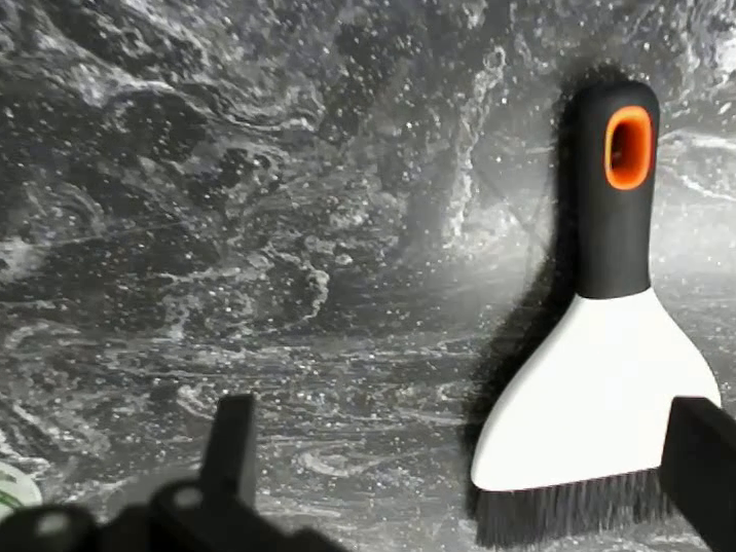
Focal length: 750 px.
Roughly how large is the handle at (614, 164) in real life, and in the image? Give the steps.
Real size: about 10.7 cm
Edges: (608, 298), (618, 82)
Apparent size = sqrt((618 - 608)^2 + (298 - 82)^2) = 216 px
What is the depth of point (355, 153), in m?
0.358
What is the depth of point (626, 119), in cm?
34.0
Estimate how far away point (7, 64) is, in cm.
31.9
